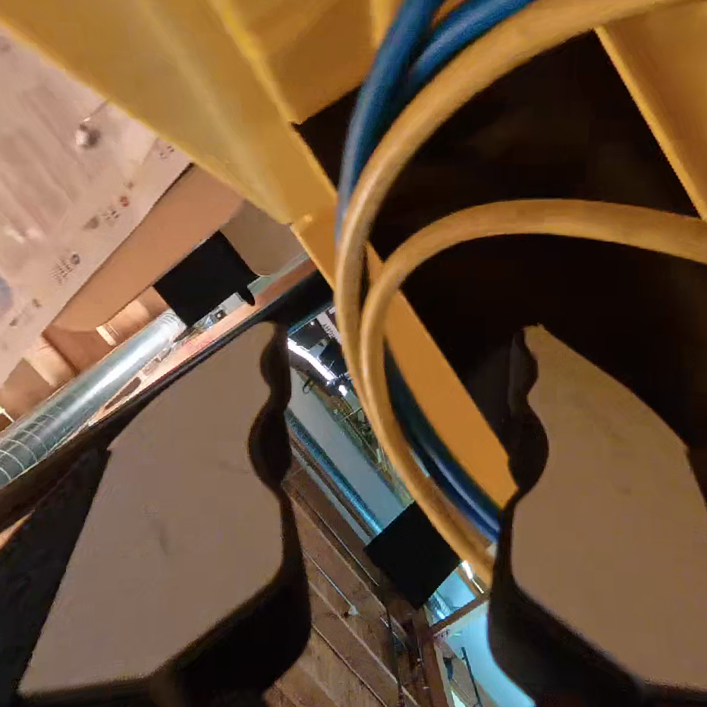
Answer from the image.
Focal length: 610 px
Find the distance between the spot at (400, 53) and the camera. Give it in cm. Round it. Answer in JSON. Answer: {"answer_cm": 10}
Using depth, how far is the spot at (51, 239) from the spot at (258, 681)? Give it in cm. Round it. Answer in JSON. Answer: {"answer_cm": 40}
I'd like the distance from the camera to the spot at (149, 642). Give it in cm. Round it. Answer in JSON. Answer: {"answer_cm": 7}
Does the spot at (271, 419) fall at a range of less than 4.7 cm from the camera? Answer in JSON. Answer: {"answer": false}
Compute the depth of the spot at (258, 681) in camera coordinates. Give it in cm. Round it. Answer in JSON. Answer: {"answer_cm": 7}
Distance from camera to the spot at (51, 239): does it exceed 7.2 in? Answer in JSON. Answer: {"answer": true}
